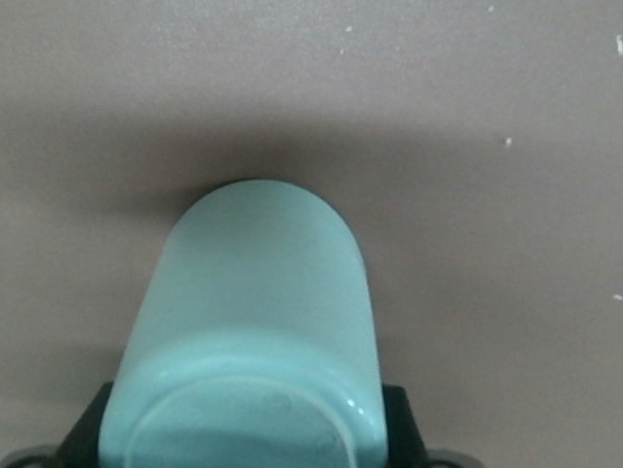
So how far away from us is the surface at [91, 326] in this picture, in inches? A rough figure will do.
8

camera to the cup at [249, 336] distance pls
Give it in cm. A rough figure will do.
11

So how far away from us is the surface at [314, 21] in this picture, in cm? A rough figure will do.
17

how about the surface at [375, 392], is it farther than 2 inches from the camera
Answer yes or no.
yes

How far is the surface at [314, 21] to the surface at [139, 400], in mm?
115

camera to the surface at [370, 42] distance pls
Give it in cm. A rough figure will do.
17

